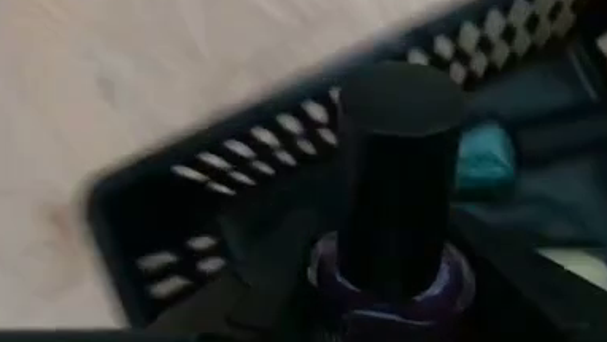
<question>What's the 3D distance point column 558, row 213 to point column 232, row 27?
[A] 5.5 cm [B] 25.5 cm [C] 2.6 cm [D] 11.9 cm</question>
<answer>[D]</answer>
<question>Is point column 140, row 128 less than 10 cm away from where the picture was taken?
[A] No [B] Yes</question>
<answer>[A]</answer>
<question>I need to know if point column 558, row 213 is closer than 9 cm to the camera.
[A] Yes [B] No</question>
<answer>[B]</answer>
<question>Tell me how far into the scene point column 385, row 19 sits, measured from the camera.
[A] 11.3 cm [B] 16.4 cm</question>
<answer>[B]</answer>
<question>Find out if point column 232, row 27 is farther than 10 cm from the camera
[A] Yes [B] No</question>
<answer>[A]</answer>
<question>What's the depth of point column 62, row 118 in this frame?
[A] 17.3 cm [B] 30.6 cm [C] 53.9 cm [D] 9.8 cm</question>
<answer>[A]</answer>
